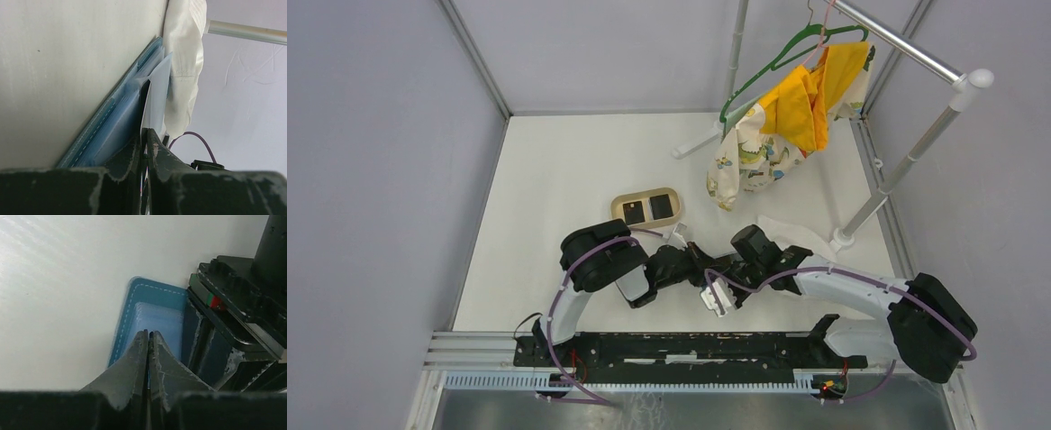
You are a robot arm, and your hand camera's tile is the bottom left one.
Comparing how far the point at (273, 324) and the point at (111, 335) are from the camera, the farther is the point at (111, 335).
Relative to the camera, the card holder at (156, 319) sits at a depth of 7.1 inches.
The actual distance between the point at (272, 373) and the card holder at (156, 319) is close to 2.7 inches.
The distance from the camera to the point at (0, 357) is 6.3 inches.
